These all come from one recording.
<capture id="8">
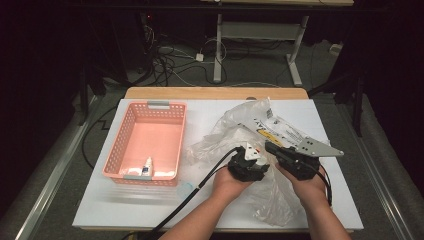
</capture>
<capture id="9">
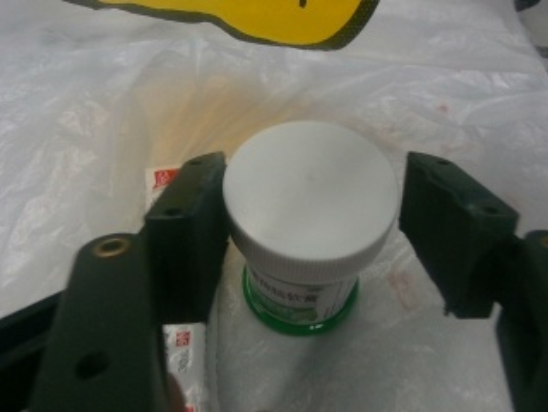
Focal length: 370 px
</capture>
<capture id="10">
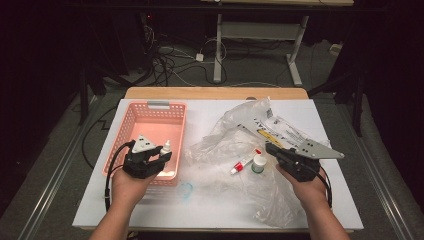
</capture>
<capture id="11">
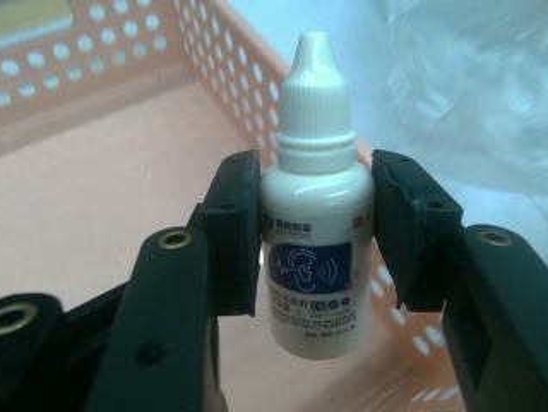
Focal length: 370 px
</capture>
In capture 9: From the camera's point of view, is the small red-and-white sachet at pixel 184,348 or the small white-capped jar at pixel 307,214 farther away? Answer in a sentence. The small red-and-white sachet is the more distant one.
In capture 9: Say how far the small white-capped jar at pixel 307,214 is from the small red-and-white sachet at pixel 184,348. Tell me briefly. About 2.4 in.
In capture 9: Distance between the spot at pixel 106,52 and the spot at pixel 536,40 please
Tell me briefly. Approximately 9.9 in.
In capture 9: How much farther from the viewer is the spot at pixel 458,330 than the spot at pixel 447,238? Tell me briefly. About 1.8 in further away.
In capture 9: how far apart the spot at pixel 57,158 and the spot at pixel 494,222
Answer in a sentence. The distance is about 6.3 in.
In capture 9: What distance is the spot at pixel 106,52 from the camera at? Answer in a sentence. The camera is 7.9 in from the spot at pixel 106,52.
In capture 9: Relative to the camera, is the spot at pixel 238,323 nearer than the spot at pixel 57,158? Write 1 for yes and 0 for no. 1
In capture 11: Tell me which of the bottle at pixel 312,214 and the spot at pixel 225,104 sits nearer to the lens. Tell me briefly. The bottle at pixel 312,214.
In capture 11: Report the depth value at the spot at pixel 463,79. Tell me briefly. Roughly 10.5 in from the viewpoint.
